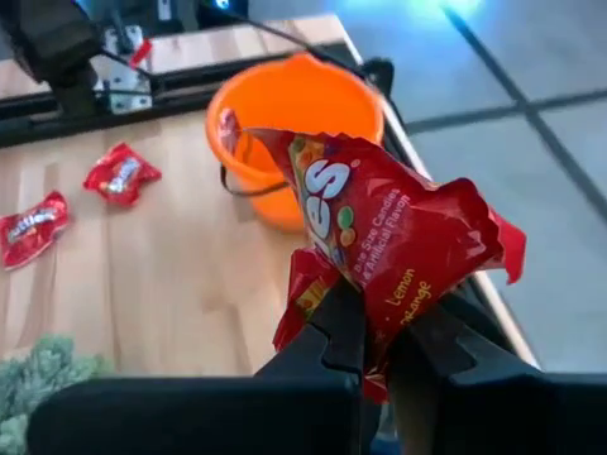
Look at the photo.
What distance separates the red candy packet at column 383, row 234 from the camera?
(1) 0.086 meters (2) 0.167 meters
(1) 0.086 meters
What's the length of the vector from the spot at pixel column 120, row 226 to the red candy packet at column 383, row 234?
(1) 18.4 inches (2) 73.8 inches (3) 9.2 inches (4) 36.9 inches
(1) 18.4 inches
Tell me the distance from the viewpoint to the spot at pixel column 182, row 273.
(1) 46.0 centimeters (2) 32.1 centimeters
(1) 46.0 centimeters
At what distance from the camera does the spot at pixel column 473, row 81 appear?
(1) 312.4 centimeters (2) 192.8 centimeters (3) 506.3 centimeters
(2) 192.8 centimeters
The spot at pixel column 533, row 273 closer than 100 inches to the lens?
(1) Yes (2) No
(1) Yes
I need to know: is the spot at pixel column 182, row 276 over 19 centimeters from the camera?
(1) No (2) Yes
(2) Yes
